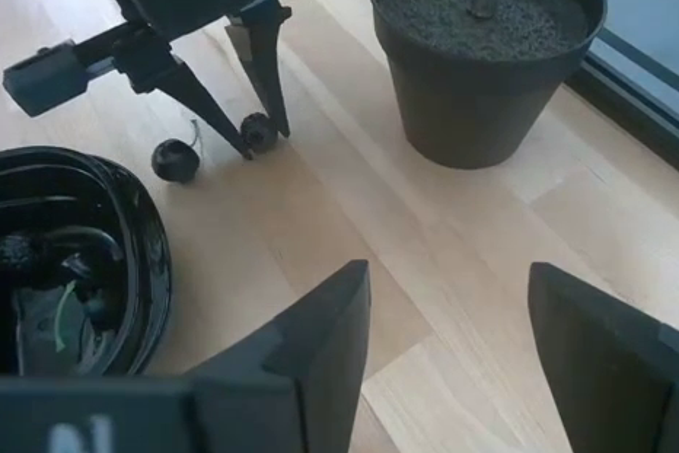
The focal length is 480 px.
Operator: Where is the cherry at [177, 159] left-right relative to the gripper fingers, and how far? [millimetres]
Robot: left: 148 mm
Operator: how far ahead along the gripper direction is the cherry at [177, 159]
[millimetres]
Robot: roughly 181 mm
